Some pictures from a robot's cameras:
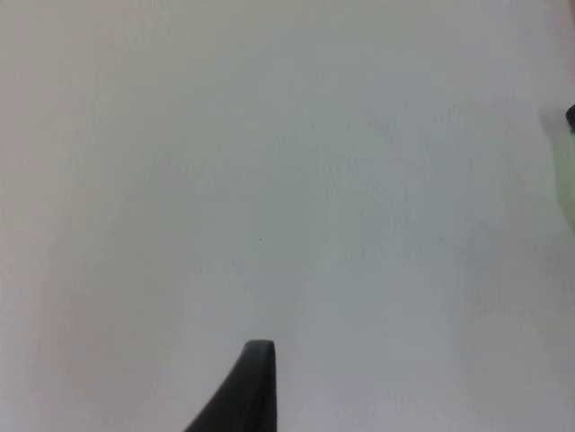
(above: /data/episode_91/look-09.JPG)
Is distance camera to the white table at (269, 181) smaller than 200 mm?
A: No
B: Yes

A: No

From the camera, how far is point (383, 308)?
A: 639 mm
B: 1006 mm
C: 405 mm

C: 405 mm

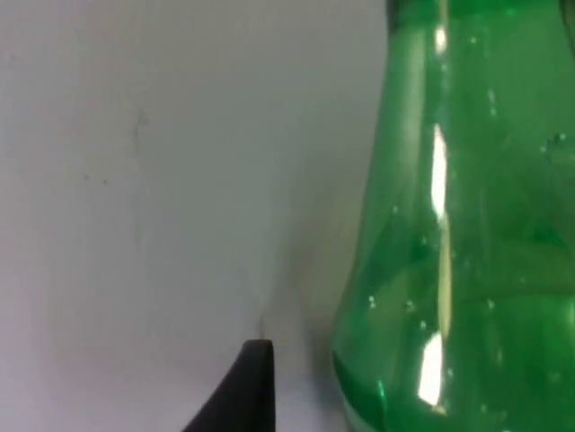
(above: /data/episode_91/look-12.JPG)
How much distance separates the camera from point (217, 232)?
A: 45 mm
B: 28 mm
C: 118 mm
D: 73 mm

C: 118 mm

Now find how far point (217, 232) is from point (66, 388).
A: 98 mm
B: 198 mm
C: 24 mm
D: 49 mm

D: 49 mm

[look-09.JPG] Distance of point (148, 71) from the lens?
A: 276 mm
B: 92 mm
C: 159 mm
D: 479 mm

D: 479 mm

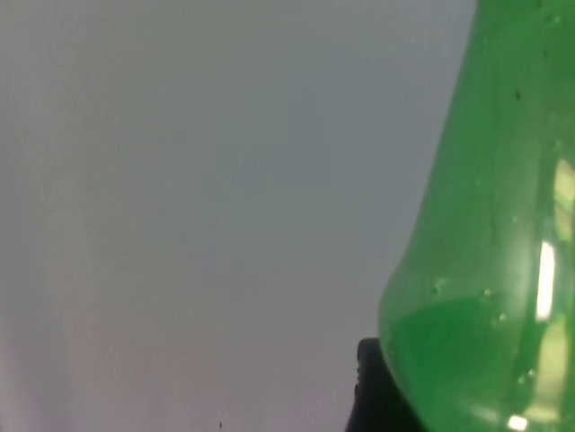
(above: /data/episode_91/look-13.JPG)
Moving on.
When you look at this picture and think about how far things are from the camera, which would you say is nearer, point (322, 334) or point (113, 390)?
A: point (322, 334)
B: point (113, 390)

B: point (113, 390)

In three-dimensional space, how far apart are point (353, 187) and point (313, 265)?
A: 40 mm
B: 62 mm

B: 62 mm

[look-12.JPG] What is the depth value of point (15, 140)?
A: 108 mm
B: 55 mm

A: 108 mm

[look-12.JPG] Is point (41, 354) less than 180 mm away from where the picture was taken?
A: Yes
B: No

A: Yes

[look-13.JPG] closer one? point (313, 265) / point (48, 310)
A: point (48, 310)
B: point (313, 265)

A: point (48, 310)

